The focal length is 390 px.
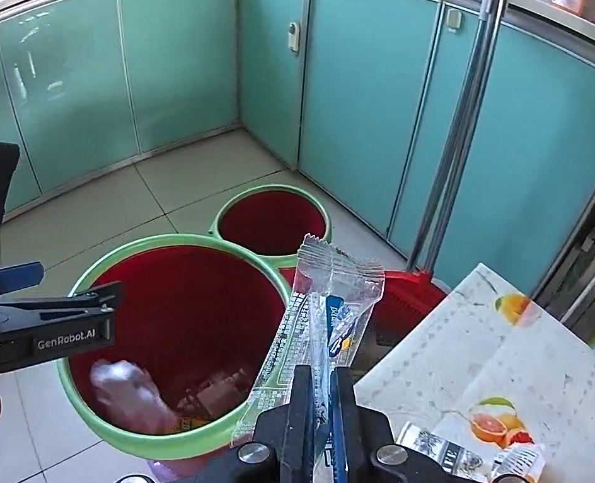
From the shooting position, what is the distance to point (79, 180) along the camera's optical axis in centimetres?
127.5

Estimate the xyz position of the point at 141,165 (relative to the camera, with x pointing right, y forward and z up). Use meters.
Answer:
(-0.599, 1.394, 0.301)

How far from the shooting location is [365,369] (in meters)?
0.82

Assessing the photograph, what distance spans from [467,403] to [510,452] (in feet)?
0.24

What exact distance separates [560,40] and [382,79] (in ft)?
1.48

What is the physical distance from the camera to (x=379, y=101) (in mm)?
899

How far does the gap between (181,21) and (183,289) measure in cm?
110.0

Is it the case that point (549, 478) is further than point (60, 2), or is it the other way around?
point (60, 2)

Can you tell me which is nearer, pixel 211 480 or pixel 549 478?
pixel 211 480

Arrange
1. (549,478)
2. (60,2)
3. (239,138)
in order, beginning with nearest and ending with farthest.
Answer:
(549,478) → (60,2) → (239,138)

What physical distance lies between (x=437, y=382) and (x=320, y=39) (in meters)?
0.94

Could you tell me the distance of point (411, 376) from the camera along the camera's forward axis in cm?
34.4

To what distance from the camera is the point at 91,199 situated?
1239 mm

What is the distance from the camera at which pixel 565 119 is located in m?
0.53

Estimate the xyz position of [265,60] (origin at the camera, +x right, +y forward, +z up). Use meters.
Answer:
(-0.112, 1.220, 0.619)

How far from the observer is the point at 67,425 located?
0.68m

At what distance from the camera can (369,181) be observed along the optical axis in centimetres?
105.1

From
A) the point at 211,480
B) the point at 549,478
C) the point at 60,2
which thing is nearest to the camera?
the point at 211,480

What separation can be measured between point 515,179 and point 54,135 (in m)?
1.35

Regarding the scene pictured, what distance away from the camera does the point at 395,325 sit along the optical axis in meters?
0.85

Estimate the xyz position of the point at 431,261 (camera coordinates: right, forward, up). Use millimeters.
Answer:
(261, 729, -36)

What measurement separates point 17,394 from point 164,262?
68.9 centimetres

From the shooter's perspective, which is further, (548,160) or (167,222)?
(167,222)
